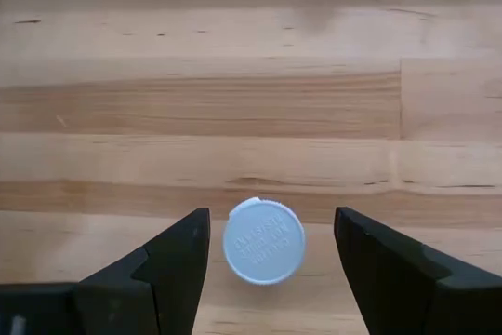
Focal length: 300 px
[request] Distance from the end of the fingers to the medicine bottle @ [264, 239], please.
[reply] I'd put it at 0.016m.
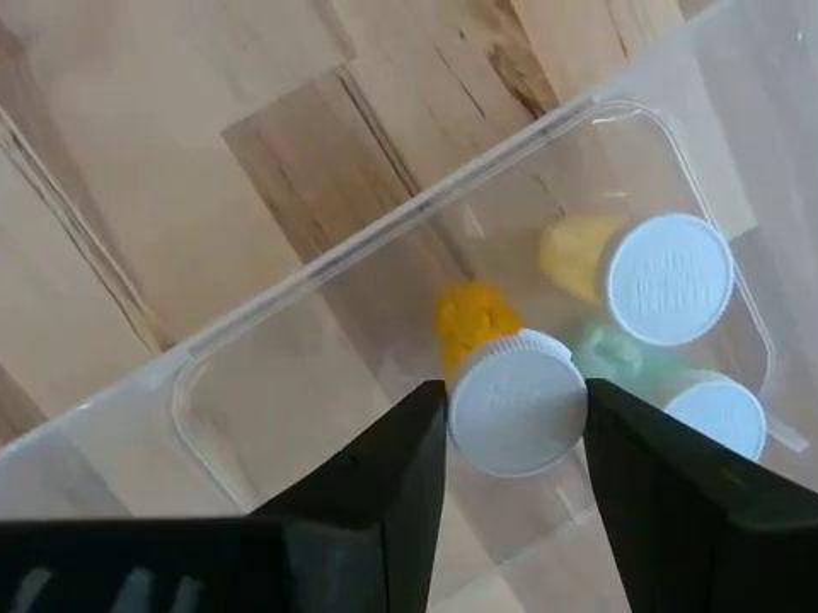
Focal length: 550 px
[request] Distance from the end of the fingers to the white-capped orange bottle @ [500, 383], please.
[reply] I'd put it at 0.011m.
